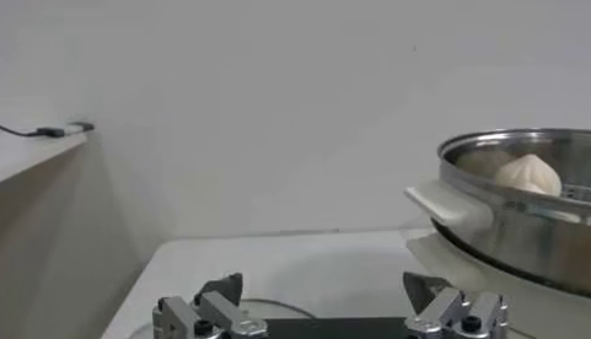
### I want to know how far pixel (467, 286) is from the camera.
13.5 inches

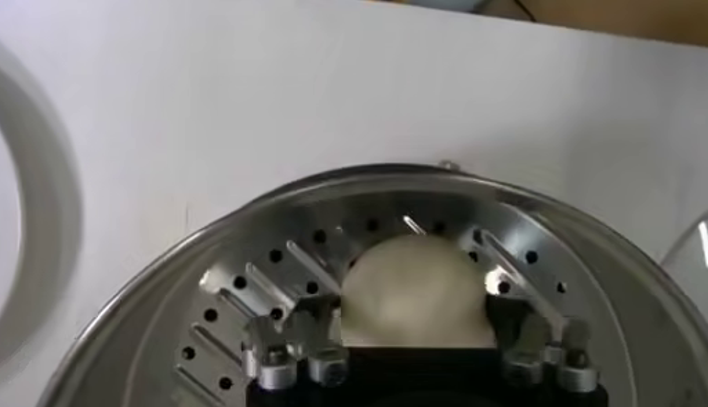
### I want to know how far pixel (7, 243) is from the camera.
14.2 inches

